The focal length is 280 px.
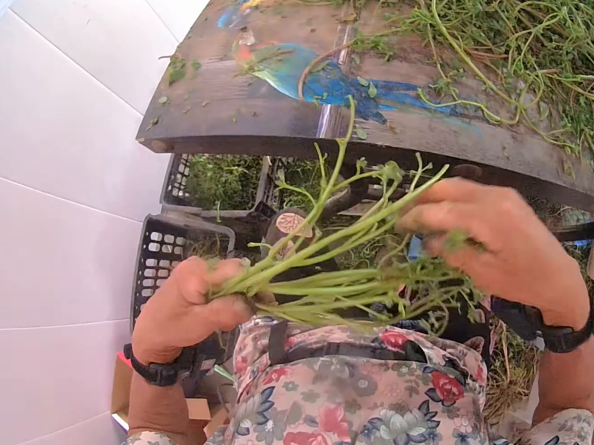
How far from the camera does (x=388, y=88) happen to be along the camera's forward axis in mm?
230

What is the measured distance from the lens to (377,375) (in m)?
0.23

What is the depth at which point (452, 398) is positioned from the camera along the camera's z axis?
19.8cm

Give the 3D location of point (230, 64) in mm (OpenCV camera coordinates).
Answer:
(-82, -183, 279)

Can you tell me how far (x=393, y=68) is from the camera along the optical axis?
0.760 feet

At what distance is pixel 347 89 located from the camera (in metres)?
0.24

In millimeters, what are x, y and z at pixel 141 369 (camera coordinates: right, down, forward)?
(-155, 137, 211)

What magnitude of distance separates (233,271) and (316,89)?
18.3 centimetres

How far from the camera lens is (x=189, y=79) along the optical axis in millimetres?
292

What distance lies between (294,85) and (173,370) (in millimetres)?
302

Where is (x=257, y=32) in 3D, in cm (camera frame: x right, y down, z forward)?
(-5.5, -23.5, 28.4)

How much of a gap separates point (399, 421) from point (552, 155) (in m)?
0.29

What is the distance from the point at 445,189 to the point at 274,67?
21.3 centimetres

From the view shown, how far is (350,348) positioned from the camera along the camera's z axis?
28.7cm

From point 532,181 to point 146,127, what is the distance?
3.937ft

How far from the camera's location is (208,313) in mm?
185

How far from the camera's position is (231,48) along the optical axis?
28.7 cm
